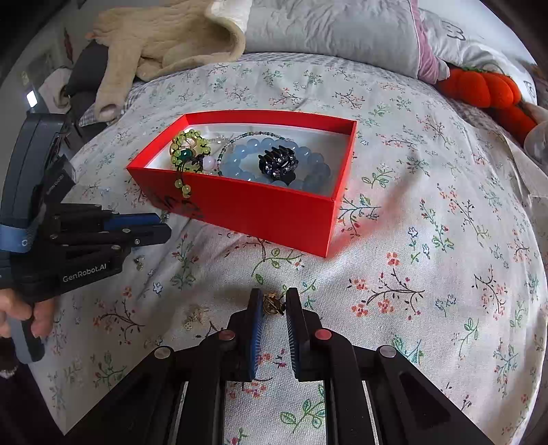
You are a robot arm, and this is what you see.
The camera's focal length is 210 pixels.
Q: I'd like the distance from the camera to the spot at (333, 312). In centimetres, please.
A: 12.4
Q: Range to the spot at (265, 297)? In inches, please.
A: 4.9
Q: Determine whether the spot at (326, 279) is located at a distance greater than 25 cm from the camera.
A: no
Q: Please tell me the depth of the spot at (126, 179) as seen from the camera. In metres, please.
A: 0.208
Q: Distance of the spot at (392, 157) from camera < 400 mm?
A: yes
